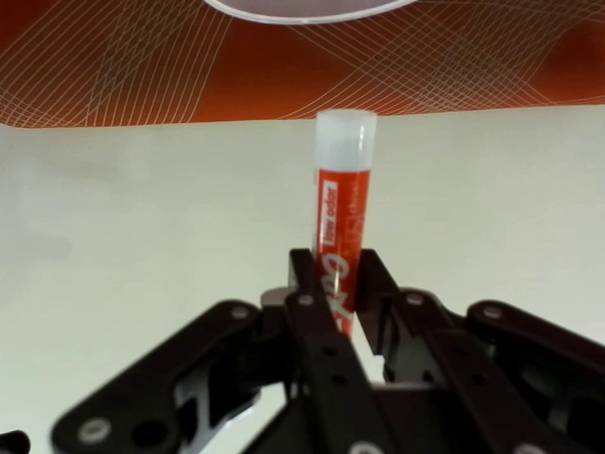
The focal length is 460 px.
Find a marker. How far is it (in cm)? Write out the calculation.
Pixel: (342, 202)
Endpoints: (316, 219), (364, 223)
Size in the image = sqrt((364 - 316)**2 + (223 - 219)**2) = 48 px
Actual size ~ 1.5 cm
Depth = focal length * actual size / size in the image = 460 * 1.5 / 48 = 14.4 cm
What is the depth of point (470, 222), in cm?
113.8
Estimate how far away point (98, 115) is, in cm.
85.7
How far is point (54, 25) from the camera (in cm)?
79.6
